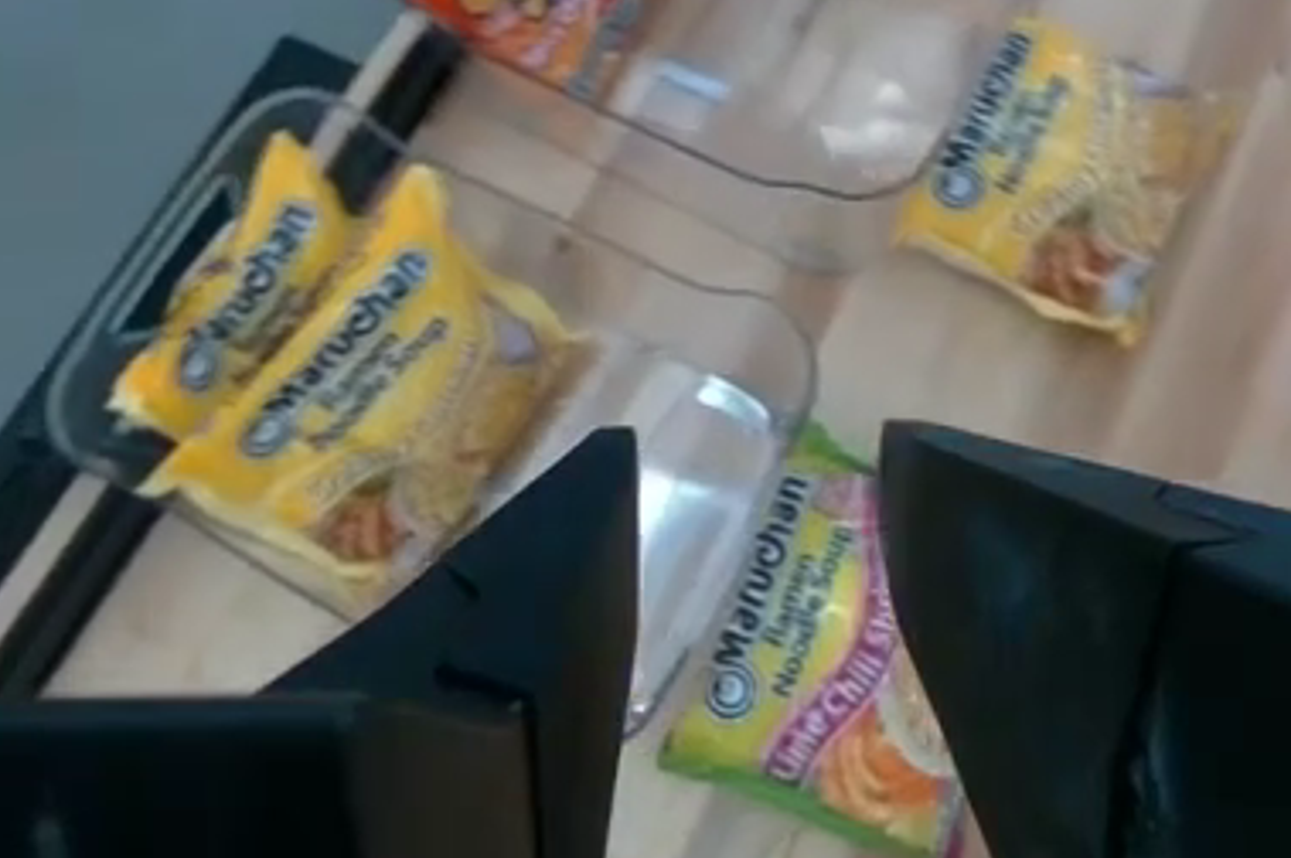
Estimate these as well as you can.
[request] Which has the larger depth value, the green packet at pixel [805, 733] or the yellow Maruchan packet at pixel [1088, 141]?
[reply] yellow Maruchan packet
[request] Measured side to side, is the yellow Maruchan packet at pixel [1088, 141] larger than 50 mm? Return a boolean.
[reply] True
